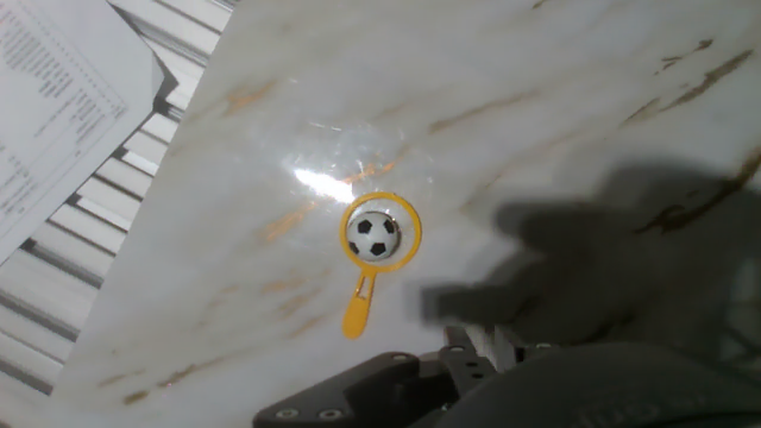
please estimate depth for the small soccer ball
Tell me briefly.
Depth: 36 cm.
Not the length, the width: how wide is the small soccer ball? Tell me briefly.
Best guess: 4 cm.
